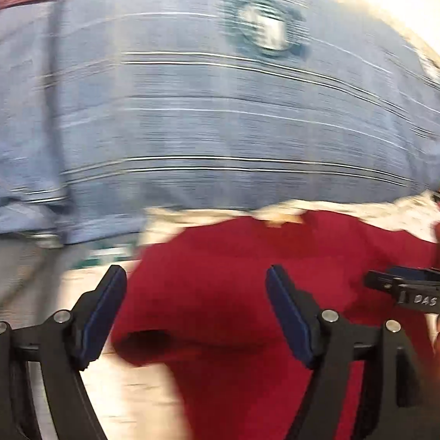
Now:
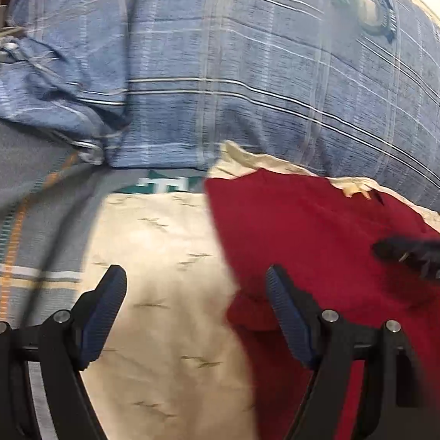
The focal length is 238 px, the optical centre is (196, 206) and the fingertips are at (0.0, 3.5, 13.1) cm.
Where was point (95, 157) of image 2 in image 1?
[54, 242]
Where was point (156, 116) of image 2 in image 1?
[92, 198]
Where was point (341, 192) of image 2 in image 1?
[269, 224]
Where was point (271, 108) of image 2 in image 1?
[185, 170]
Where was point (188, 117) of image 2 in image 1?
[117, 194]
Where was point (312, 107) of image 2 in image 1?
[225, 157]
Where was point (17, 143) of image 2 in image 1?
out of view
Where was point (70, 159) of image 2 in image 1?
[36, 251]
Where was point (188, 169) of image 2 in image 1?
[129, 234]
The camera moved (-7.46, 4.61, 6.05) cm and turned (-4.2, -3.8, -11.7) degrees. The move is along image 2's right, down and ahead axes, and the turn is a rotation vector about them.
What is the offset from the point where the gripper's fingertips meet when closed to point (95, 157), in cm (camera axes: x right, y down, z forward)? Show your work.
Match in image 1: (54, 242)
Lens distortion: too large to triangulate
Estimated depth ≈ 25.4 cm
Right of the camera ≈ -11.7 cm
Down from the camera ≈ -5.6 cm
Offset = (right, down, depth) − fingertips = (-11.7, -5.6, 25.4) − (0.0, 3.5, 13.1) = (-11.7, -9.1, 12.3) cm
Is that point where the fingertips would close? no
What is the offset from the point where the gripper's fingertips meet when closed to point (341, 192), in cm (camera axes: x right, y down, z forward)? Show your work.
Match in image 1: (269, 224)
Lens distortion: too large to triangulate
Estimated depth ≈ 27.8 cm
Right of the camera ≈ 19.5 cm
Down from the camera ≈ -1.9 cm
Offset = (right, down, depth) − fingertips = (19.5, -1.9, 27.8) − (0.0, 3.5, 13.1) = (19.5, -5.4, 14.7) cm
Is that point where the fingertips would close? no
